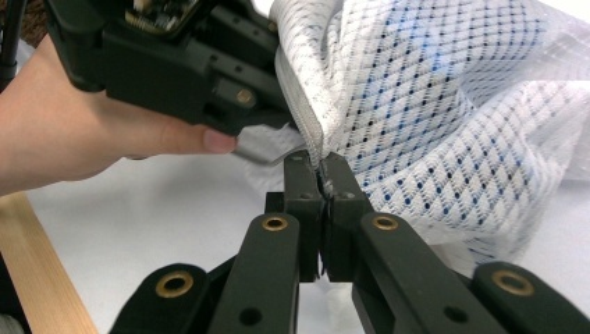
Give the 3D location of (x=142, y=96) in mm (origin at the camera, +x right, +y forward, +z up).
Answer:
(-58, 115, 27)

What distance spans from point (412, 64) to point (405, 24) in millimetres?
19

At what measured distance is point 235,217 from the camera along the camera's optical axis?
211 millimetres

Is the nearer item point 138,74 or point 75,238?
point 138,74

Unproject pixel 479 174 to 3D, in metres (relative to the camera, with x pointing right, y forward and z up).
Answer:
(0.089, 0.144, -0.004)

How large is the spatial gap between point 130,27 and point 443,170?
0.473 ft

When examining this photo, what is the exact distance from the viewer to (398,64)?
0.460ft

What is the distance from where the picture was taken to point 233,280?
0.06 meters

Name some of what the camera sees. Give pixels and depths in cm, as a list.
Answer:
- bag (430, 105): 14.3 cm

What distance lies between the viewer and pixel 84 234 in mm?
237

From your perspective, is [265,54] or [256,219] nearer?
[256,219]

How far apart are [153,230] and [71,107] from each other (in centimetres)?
11.8

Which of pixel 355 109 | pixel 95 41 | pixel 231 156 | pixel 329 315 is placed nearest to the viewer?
pixel 95 41

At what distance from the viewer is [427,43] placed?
0.14m

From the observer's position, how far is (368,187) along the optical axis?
13.5 cm

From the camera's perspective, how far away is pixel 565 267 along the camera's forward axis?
0.15 metres

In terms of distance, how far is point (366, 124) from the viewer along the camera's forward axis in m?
0.14

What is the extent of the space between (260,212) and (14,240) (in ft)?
0.75
